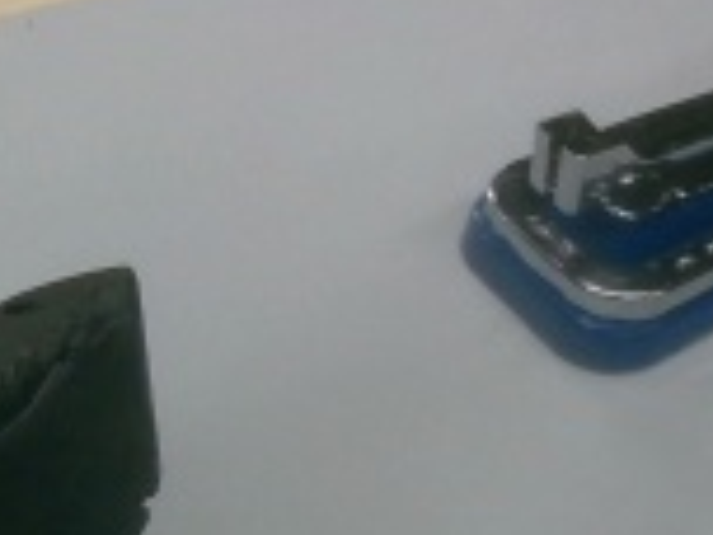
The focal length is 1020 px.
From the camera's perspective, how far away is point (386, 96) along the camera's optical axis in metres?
0.283

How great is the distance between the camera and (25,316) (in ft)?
0.284

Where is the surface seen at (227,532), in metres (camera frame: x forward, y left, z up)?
(0.181, 0.021, -0.045)

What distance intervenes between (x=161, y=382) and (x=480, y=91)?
0.127 m

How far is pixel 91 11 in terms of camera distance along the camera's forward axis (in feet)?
1.057

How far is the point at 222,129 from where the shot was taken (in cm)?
27.4

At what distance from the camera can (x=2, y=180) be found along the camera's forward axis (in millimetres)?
261

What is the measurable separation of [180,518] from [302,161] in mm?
106

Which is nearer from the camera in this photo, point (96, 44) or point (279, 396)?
point (279, 396)

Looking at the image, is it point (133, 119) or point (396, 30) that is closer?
point (133, 119)

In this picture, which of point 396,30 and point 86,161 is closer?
point 86,161

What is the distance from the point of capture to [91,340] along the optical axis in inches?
3.35

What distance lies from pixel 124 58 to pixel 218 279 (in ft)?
0.334

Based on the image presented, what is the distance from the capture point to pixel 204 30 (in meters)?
0.314

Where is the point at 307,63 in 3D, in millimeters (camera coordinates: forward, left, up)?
(297, 13, 59)

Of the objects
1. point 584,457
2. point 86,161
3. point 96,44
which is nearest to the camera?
point 584,457

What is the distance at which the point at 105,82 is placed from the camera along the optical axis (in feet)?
0.959

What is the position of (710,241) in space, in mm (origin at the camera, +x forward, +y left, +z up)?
(207, -75, 5)

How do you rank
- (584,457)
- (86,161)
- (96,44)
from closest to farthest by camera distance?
(584,457) < (86,161) < (96,44)

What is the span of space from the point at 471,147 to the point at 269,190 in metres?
0.053

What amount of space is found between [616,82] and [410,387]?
130mm

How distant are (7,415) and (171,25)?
256 mm

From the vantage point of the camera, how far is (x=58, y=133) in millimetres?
275
